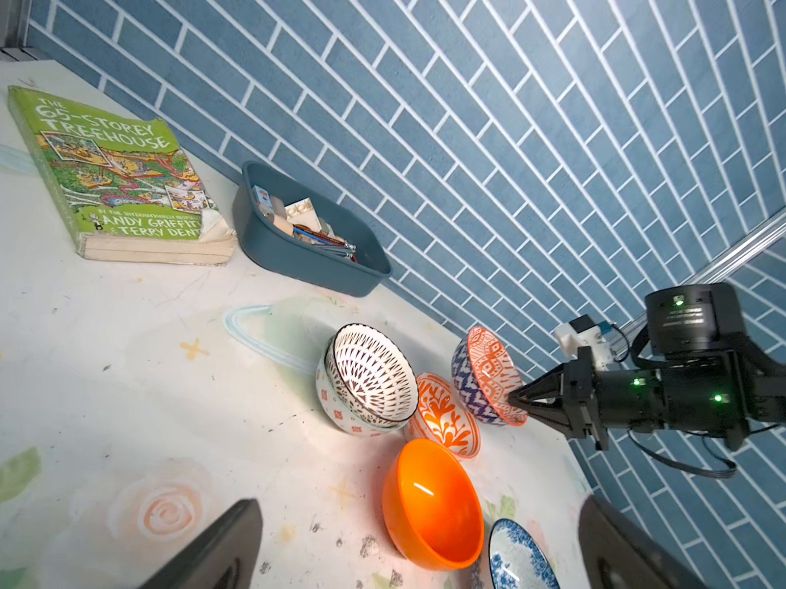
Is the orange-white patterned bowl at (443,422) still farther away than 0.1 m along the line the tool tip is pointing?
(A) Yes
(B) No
A
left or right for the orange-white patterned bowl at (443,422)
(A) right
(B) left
A
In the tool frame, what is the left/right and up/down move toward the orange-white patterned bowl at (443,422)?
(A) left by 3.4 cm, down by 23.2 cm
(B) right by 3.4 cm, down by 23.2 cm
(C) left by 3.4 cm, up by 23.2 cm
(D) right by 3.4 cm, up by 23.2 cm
B
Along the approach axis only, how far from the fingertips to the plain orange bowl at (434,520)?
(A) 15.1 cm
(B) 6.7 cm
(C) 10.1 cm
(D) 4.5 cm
A
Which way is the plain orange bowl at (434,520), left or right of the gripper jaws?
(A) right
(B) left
A
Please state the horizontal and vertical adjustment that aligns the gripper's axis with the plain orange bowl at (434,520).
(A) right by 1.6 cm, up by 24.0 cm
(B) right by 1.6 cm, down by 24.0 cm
B
